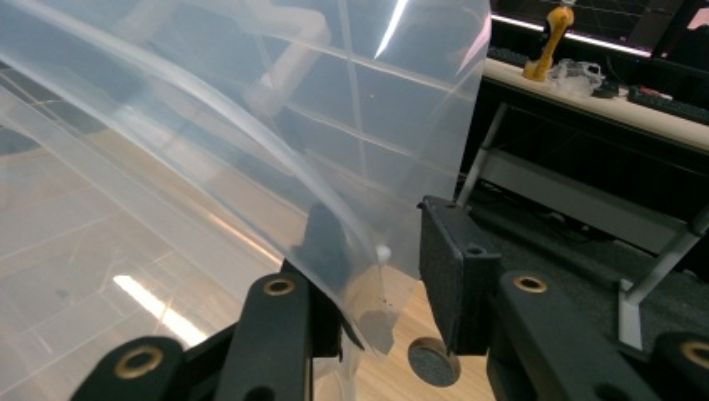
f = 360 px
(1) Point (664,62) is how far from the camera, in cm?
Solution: It's roughly 111.5 centimeters from the lens.
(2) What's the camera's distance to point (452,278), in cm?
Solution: Roughly 7.8 centimeters from the viewpoint.
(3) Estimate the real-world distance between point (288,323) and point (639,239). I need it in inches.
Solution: 66.1 inches or so.
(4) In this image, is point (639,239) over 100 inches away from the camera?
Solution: no
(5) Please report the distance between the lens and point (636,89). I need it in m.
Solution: That's 1.081 meters.
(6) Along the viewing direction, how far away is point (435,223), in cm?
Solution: Maybe 9.1 centimeters.
